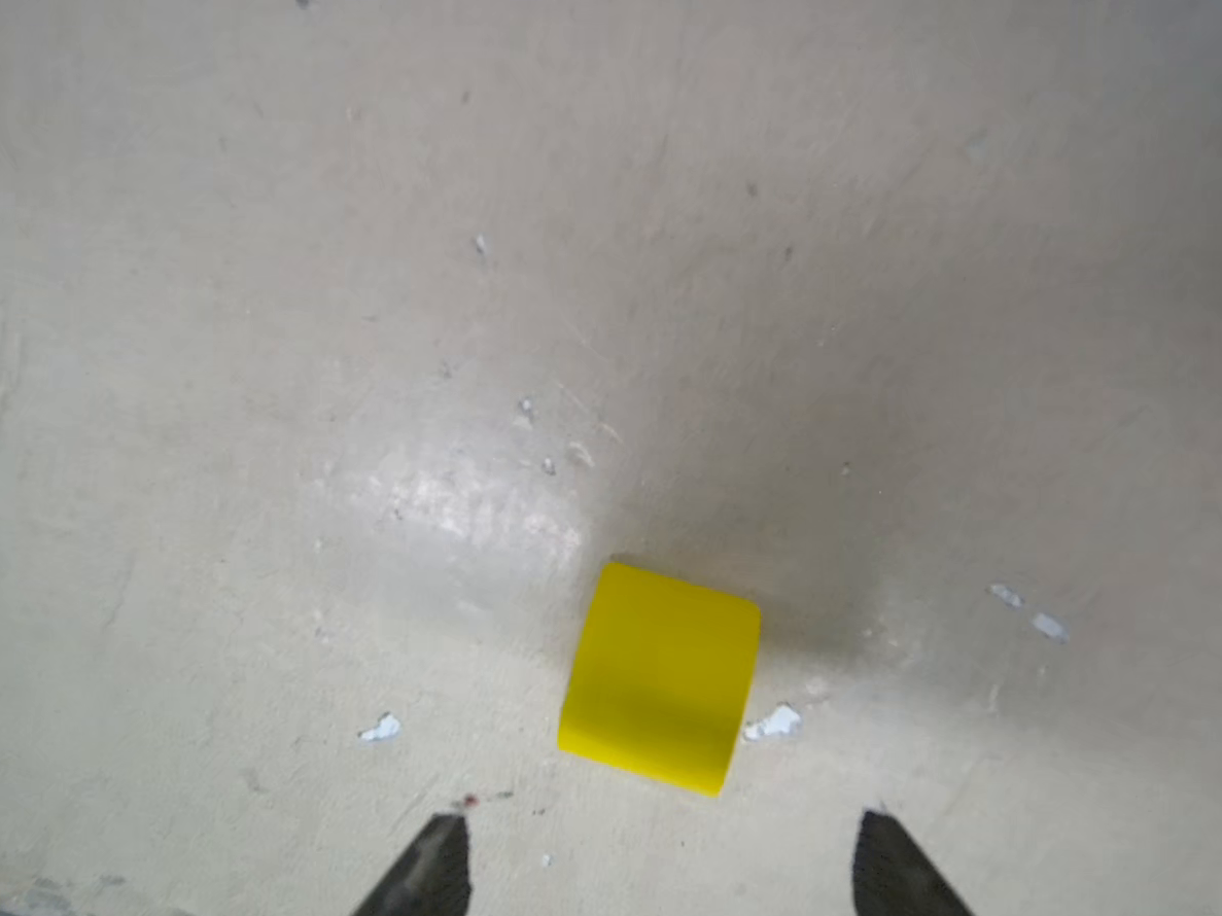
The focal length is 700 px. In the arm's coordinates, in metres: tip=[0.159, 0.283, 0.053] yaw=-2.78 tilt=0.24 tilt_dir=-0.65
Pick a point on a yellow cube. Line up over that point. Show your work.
Yellow cube: at (664, 665)
Where the gripper would land: (674, 752)
Offset right in the image ≈ -0.003 m
Offset up in the image ≈ 0.013 m
Image right, in the arm's axes = (cos(yaw), sin(yaw)) = (cos(-2.78), sin(-2.78)) = (-0.935, -0.354)
Image up, in the arm's axes = (-sin(yaw), cos(yaw)) = (0.354, -0.935)
Move = offset right × image right + offset up × image up = -0.003 × (-0.935, -0.354) + 0.013 × (0.354, -0.935) = (0.007, -0.011) m
Goal = tip + move = (0.159, 0.283) + (0.007, -0.011) = (0.166, 0.272) m
Length of the move = √(0.007² + (-0.011)²) = 0.013 m
Lined up already (within 0.02 m)? 0.013 < 0.02, so yes
